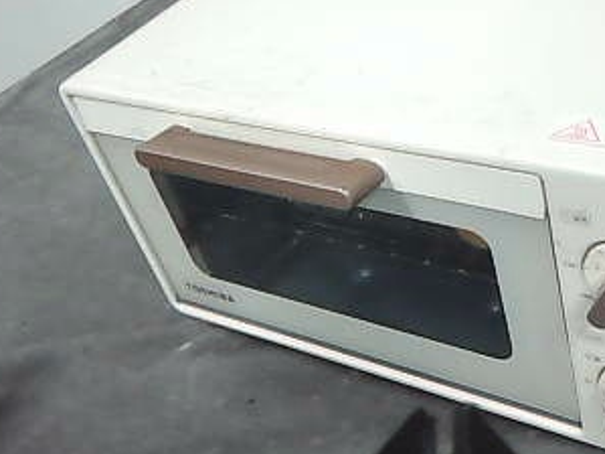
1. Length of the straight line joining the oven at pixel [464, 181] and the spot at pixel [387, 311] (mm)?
approximately 153 millimetres
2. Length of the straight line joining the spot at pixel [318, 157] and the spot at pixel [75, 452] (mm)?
approximately 280 millimetres
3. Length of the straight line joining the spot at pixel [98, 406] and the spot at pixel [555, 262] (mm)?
approximately 351 millimetres
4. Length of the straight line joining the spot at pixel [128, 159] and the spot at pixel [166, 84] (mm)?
approximately 65 millimetres
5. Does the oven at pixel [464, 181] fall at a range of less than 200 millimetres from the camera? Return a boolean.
false
